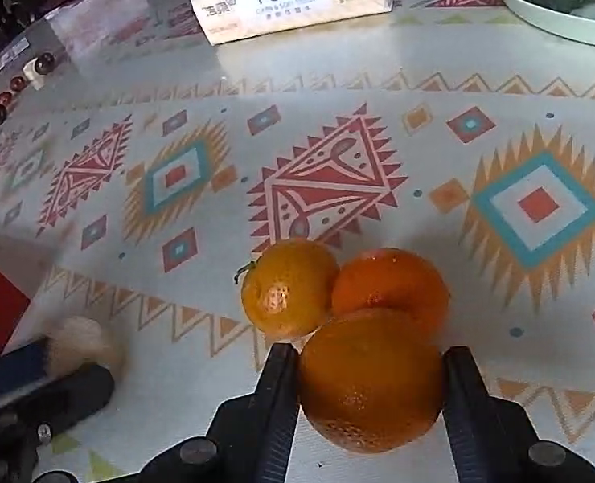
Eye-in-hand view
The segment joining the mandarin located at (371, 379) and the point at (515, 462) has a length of 0.04 m.
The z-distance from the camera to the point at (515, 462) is 0.07 m.
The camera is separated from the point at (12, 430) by 0.13 m.
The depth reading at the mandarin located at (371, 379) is 0.10 m.
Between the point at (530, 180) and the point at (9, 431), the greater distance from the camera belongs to the point at (530, 180).
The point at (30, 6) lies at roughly 2.82 m from the camera.
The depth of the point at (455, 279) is 0.16 m.
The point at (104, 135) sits 0.33 m from the camera.
